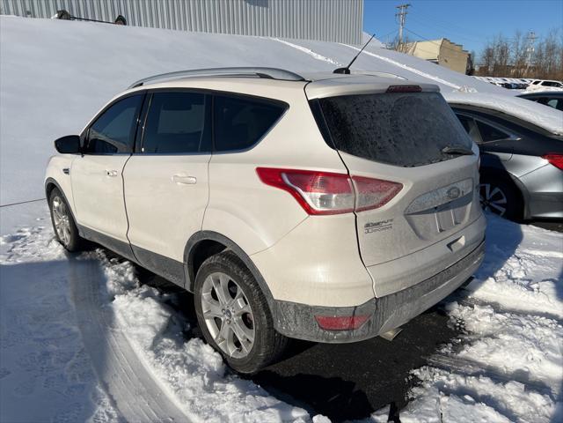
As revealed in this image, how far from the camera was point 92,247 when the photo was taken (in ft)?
15.4

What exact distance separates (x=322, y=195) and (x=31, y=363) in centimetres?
218

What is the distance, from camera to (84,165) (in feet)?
13.1

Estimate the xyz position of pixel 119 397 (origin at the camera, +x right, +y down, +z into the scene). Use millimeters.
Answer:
(-950, 1084, 2486)

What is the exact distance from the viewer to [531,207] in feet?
16.1

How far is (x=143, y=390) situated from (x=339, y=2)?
28697 mm

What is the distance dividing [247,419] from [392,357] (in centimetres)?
116

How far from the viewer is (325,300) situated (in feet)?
7.22

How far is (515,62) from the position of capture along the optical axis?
7125 cm

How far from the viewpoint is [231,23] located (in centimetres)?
2214

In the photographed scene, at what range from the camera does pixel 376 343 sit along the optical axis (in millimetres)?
3088

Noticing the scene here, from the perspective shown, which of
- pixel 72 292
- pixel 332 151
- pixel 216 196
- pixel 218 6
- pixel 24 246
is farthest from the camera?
pixel 218 6

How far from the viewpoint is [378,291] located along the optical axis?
2209mm

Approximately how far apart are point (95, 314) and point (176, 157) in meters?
1.43

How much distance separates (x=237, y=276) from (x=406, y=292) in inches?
37.9

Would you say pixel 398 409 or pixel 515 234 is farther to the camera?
pixel 515 234

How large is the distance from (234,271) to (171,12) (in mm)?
20561

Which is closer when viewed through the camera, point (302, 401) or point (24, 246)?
point (302, 401)

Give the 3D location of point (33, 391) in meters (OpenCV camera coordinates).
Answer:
(-1.45, 1.05, 2.48)

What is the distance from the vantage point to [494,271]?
3889 mm

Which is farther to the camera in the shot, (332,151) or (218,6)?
(218,6)

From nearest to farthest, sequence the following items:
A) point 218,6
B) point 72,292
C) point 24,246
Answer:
point 72,292 → point 24,246 → point 218,6

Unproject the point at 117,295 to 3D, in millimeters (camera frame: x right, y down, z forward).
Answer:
(-1376, 704, 3561)
